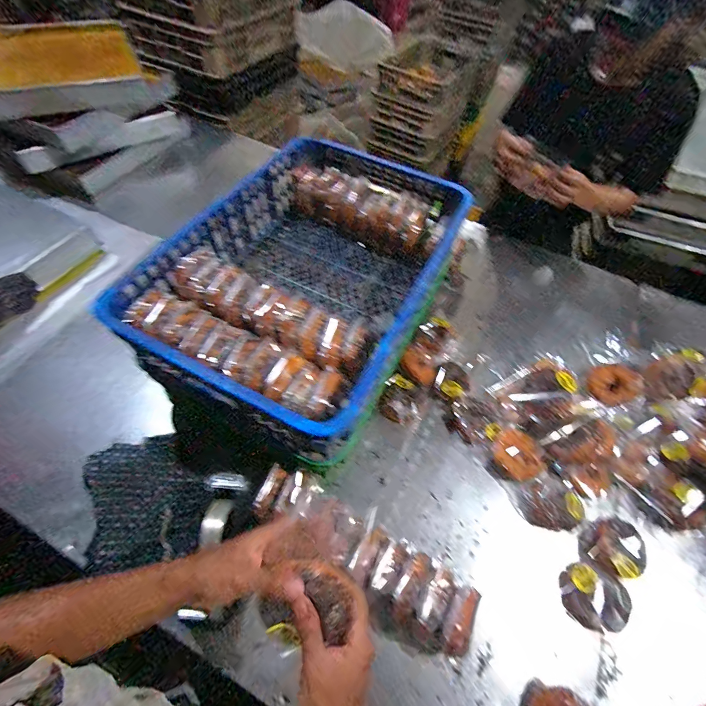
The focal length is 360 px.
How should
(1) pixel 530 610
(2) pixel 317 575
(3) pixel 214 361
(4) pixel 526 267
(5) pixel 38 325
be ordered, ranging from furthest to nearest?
(4) pixel 526 267 → (5) pixel 38 325 → (1) pixel 530 610 → (3) pixel 214 361 → (2) pixel 317 575

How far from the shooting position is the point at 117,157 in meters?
1.034

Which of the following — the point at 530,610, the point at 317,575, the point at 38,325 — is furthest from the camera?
the point at 38,325

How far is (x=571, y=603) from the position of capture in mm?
594

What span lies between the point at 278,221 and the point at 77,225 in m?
0.462

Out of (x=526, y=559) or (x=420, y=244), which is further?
(x=420, y=244)

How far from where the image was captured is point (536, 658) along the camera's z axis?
0.550m

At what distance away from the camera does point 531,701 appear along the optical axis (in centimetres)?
50.4

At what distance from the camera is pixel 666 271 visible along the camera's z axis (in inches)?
42.56

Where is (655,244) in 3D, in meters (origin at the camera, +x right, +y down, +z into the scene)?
(0.905, -0.325, 1.084)

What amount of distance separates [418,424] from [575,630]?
1.309 feet

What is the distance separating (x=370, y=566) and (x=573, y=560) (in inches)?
14.37

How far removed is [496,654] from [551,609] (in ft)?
0.409

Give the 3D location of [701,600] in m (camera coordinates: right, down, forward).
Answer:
(0.581, 0.412, 0.604)

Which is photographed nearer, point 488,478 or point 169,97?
point 488,478

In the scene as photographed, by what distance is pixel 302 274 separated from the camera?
76.1 cm

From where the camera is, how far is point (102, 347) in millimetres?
793

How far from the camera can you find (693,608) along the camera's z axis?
23.74 inches

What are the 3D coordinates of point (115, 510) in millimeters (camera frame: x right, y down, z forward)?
(-400, 266, 610)

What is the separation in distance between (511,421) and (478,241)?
55.8cm

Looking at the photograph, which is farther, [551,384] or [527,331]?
[527,331]

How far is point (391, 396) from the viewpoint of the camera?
28.58 inches

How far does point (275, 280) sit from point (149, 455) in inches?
15.83
